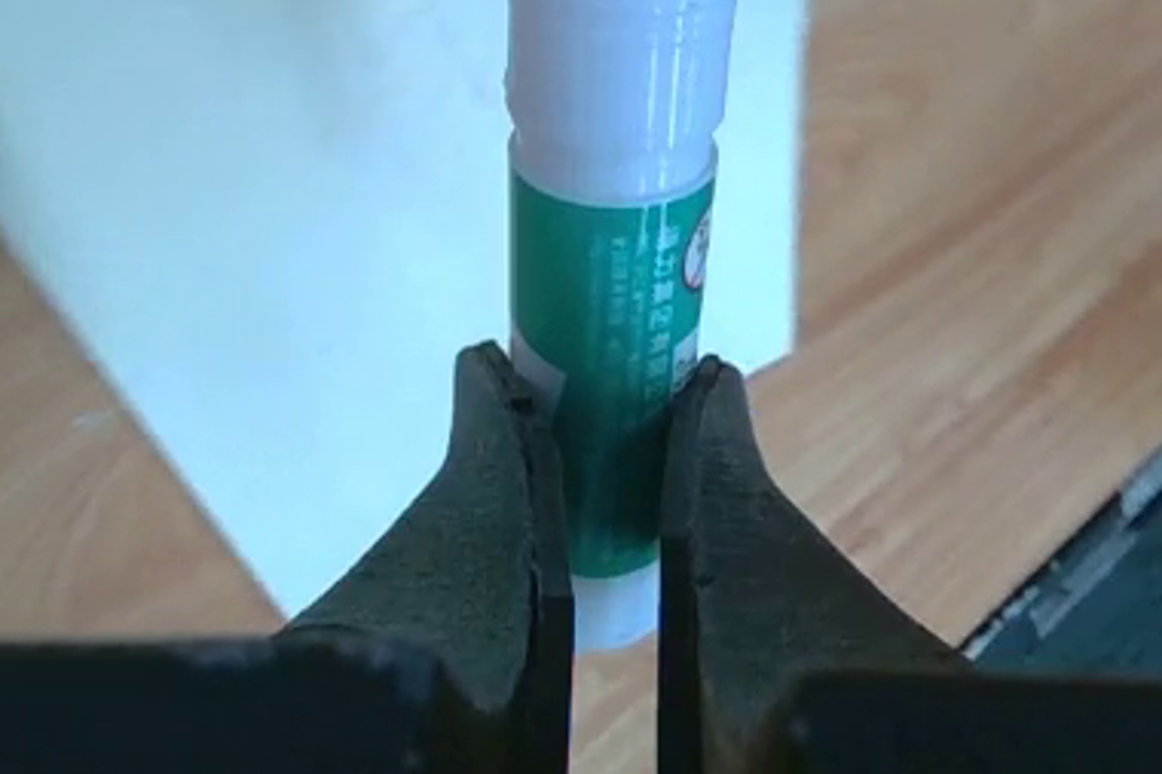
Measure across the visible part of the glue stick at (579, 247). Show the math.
Physical size ≈ 1.8 cm
Endpoints: (510, 244), (706, 253)
Size in pixels = sqrt((706 - 510)^2 + (253 - 244)^2) = 196 px
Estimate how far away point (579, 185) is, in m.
0.115
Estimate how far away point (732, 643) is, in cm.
7.4
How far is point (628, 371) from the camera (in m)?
0.126
